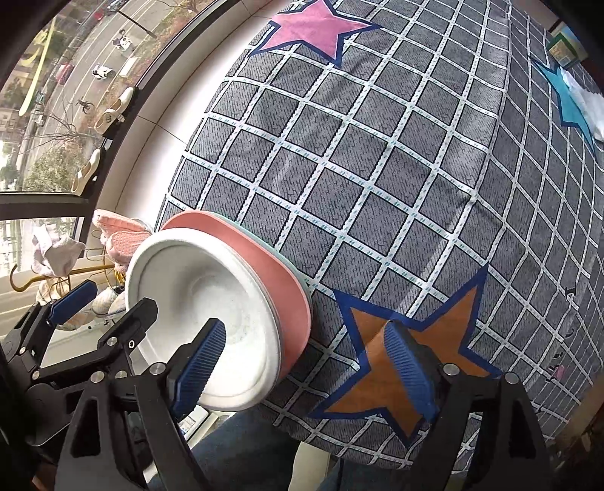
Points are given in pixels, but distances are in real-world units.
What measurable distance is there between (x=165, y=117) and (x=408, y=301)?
3.630 feet

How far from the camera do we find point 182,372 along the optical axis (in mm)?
67

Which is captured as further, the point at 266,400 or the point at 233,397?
the point at 266,400

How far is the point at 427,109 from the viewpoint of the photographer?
5.86 inches

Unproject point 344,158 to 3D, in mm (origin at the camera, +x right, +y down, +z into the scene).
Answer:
(32, -78, 170)

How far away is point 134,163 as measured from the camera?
79.3 cm

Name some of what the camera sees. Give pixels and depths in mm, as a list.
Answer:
- bowl (211,302): 187 mm
- pink plate (290,308): 147 mm

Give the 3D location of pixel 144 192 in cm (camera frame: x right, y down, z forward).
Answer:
(-68.4, -27.5, 79.4)

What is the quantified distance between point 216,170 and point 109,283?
0.946 m

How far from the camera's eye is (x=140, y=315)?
107 millimetres

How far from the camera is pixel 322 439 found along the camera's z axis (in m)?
0.190

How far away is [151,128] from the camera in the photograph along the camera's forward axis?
29.73 inches

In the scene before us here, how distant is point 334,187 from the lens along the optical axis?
6.85 inches

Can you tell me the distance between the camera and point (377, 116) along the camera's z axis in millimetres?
158

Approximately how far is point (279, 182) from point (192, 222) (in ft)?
0.247

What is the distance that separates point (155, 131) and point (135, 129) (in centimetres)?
9.9
